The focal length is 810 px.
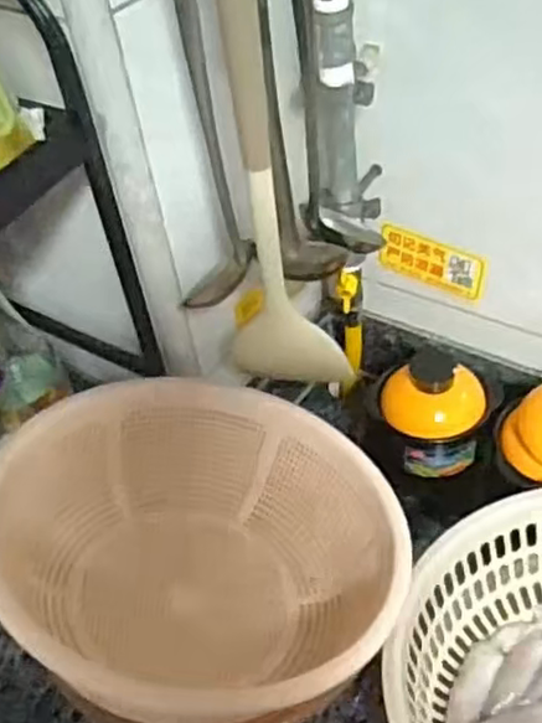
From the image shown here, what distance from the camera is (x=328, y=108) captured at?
0.60 meters

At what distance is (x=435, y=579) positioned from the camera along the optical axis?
1.842 ft

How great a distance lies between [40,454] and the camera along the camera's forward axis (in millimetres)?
563

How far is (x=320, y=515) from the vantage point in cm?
61.2

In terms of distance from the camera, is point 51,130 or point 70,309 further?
point 70,309

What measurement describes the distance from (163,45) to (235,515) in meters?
0.35

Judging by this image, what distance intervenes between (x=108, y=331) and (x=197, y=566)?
0.25m

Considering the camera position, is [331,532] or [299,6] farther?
[331,532]

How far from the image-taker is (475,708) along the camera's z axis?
1.805 ft

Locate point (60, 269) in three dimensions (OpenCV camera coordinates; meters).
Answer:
(-0.177, -0.076, 0.692)

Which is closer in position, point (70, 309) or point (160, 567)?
point (160, 567)

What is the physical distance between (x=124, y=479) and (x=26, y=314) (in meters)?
0.15

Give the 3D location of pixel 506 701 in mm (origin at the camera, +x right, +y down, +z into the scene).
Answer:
(165, 238, 548)

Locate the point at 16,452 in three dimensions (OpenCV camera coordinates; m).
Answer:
(-0.170, 0.061, 0.544)

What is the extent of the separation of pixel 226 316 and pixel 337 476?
171 millimetres

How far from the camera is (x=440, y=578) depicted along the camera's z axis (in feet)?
1.85

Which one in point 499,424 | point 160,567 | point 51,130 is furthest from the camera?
point 499,424

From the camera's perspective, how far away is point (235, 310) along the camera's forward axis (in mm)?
689

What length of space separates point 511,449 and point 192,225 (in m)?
0.30

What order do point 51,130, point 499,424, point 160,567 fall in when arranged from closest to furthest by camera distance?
point 51,130
point 160,567
point 499,424

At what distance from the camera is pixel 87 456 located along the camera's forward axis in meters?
0.60

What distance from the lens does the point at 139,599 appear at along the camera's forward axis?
54.9 centimetres

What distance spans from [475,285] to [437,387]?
96 millimetres
